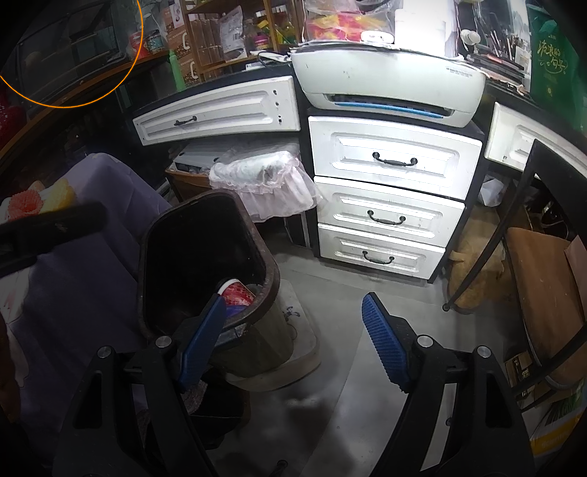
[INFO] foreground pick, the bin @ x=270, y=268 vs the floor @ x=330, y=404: bin
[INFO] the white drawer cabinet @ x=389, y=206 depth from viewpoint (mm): 579
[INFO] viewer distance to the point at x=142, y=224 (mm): 369
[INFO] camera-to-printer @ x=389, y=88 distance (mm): 341
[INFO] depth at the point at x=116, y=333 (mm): 185
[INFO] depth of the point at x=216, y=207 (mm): 445
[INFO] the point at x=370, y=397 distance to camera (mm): 539
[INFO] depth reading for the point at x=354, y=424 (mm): 487
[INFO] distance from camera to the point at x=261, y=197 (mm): 691
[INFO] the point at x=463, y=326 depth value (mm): 615
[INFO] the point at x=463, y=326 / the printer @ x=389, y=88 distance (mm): 814
